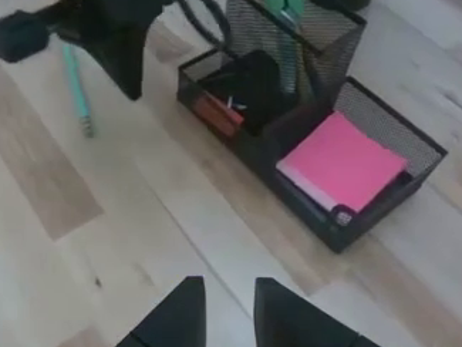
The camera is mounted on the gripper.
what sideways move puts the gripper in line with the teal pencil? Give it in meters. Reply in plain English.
Estimate: 0.108 m left.
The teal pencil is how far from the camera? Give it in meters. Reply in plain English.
Approximately 0.425 m.
